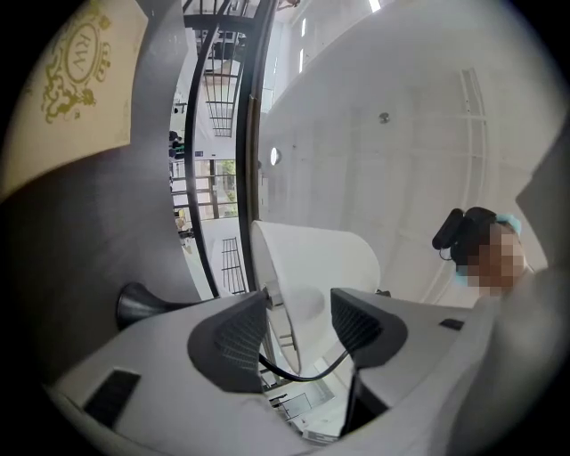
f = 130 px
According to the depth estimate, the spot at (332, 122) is 2.9 m from the camera.
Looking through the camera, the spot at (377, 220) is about 2.4 m away.
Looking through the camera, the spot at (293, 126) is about 3.9 m away.
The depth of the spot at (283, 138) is 4.5 m.
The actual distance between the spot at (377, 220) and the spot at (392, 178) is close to 0.9 m.
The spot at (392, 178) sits 2.0 m from the camera.
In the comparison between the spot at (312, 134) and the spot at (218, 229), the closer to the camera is the spot at (312, 134).
